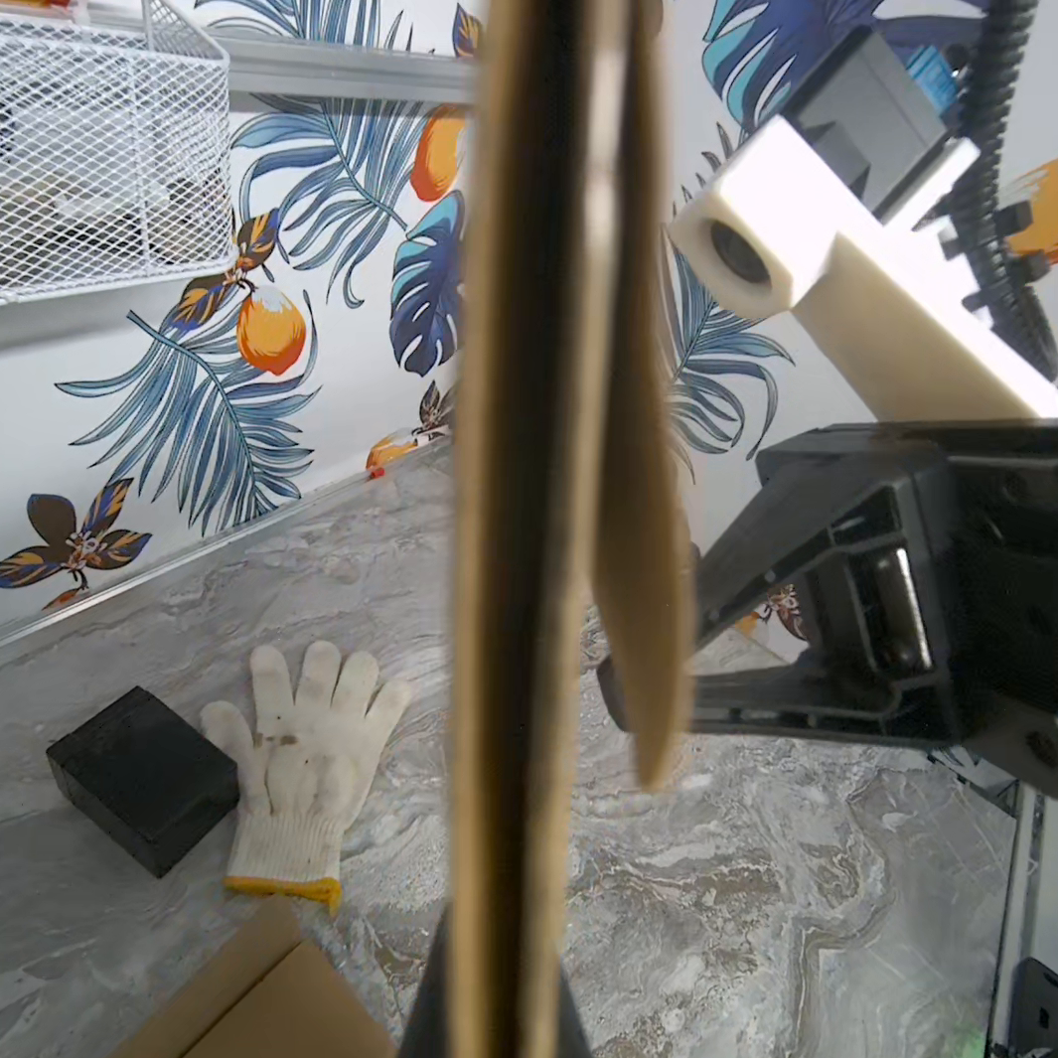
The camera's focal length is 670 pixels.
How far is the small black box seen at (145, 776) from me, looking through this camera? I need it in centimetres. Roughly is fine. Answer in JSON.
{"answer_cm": 44}
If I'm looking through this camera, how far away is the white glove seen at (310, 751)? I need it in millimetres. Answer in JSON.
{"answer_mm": 519}
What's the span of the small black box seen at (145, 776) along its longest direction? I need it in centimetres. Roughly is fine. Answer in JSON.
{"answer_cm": 11}
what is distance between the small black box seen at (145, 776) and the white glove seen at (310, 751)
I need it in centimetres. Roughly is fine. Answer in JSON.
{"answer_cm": 12}
